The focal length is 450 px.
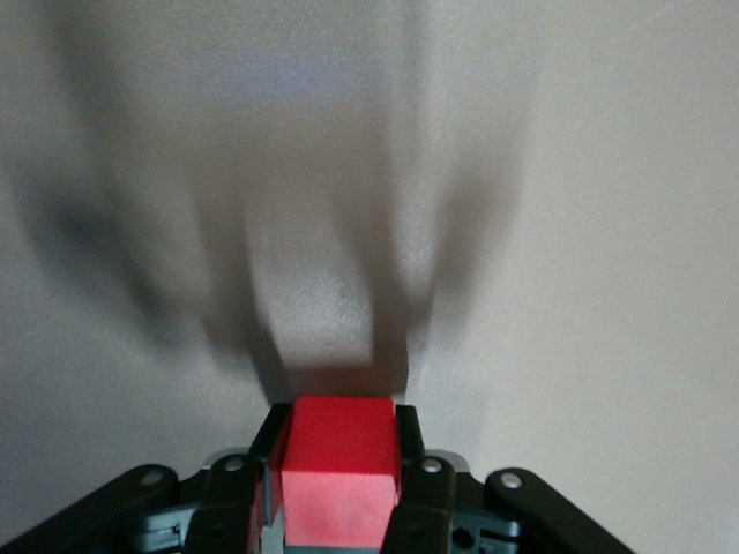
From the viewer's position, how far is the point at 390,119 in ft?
0.40

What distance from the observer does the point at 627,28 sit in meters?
0.11

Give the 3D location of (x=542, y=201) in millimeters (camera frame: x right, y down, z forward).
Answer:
(51, -24, 135)

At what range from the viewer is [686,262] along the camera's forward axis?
0.15 metres

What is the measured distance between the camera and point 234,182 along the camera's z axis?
126mm

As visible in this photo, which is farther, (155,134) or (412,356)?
(412,356)

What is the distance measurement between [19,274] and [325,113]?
4.11 inches

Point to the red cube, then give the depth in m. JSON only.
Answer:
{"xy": [334, 473], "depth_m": 0.119}

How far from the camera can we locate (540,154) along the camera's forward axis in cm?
12.8

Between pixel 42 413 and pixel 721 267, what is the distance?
24.2cm

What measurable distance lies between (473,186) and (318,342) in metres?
0.07

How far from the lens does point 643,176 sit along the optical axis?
13.4 centimetres

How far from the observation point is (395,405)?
159 millimetres

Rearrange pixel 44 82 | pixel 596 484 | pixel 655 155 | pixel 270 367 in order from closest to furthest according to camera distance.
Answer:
pixel 44 82
pixel 655 155
pixel 270 367
pixel 596 484

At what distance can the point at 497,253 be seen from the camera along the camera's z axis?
0.14 metres

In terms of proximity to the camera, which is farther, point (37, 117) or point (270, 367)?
point (270, 367)

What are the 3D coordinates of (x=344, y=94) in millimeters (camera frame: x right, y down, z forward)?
(-7, -49, 117)

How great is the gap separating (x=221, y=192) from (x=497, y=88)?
81 millimetres
